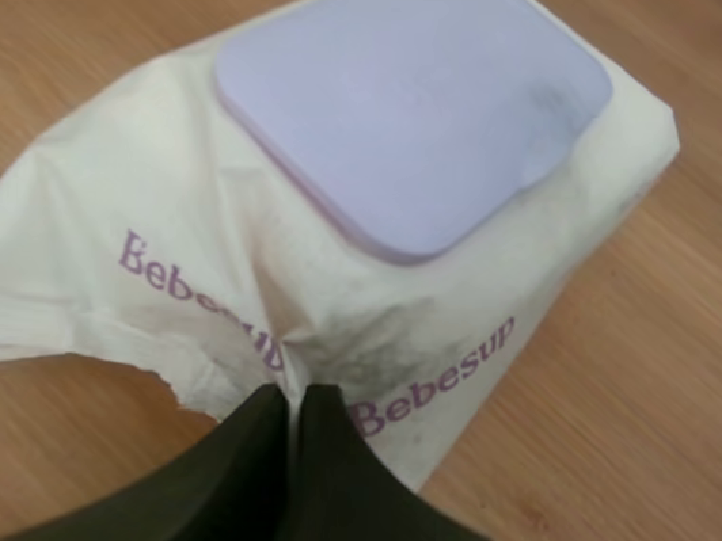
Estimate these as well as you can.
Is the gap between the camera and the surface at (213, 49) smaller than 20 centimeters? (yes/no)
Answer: Yes.
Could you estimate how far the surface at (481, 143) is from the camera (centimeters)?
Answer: 12.9 centimeters.
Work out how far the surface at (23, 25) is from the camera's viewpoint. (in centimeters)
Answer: 20.4 centimeters.
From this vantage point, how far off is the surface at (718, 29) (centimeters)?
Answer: 38.8 centimeters.
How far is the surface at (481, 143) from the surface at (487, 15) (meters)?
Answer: 0.052 meters.
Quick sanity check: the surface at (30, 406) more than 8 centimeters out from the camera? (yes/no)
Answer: Yes.
